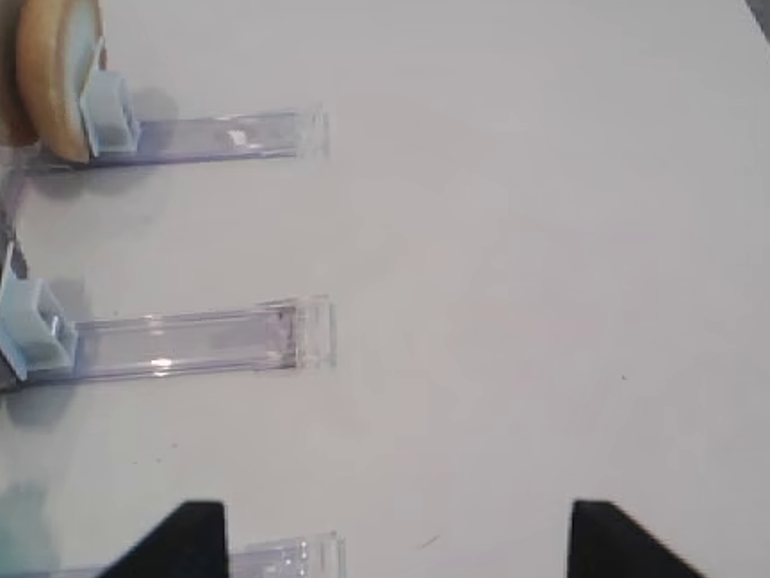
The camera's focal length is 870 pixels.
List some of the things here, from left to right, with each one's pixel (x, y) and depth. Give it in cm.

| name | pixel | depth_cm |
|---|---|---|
| white plastic block | [111, 123] | 46.9 |
| clear plastic rail | [286, 334] | 40.9 |

